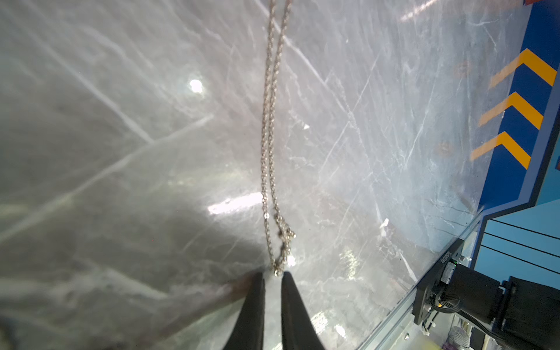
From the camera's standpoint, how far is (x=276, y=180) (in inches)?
3.54

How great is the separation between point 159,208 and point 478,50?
34.6 centimetres

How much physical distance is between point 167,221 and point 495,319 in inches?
17.37

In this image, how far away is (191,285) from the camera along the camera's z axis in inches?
3.00

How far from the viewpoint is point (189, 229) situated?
2.79 inches

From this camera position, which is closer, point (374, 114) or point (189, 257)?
point (189, 257)

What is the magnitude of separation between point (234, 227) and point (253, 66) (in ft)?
0.196

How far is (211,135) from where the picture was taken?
0.069m

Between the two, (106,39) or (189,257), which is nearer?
(106,39)

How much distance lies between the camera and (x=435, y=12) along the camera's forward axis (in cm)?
14.7

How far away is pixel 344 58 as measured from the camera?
10.0 cm

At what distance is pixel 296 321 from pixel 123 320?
2.24 inches

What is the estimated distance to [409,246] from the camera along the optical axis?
221 mm

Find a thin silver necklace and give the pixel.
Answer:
(269, 145)

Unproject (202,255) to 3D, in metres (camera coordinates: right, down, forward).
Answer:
(-0.028, 0.031, 0.076)

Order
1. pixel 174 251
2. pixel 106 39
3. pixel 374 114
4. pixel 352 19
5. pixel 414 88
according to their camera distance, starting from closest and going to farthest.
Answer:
1. pixel 106 39
2. pixel 174 251
3. pixel 352 19
4. pixel 374 114
5. pixel 414 88

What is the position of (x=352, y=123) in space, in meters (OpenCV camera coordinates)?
(0.046, -0.027, 0.115)

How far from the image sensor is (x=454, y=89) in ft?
0.669
